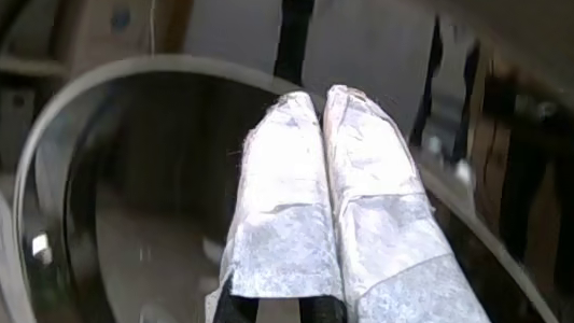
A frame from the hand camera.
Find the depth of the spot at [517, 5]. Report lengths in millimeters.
Roughly 216 millimeters from the viewpoint.
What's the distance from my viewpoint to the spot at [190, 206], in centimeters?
The depth is 38.1 centimeters.
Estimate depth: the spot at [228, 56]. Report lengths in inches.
I'd estimate 12.0 inches.
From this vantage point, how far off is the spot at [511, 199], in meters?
The depth is 0.256 meters.
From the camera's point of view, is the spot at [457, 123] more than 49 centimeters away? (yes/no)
no
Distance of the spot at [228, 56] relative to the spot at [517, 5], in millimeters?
roughly 131 millimeters
